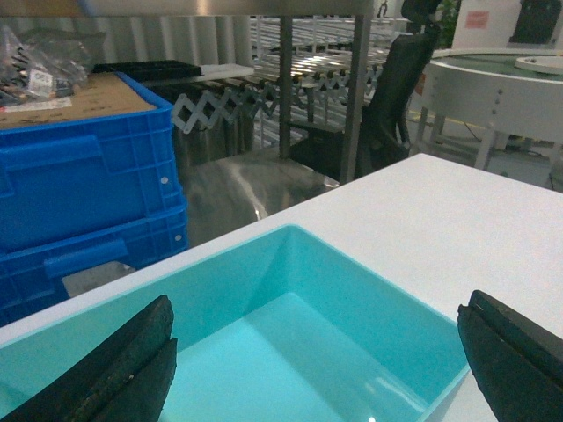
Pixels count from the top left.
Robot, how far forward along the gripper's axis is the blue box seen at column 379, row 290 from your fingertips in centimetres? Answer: 18.2
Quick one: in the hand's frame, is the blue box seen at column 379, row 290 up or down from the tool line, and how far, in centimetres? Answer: 16.1 down
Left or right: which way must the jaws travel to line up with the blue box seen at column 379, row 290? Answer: right
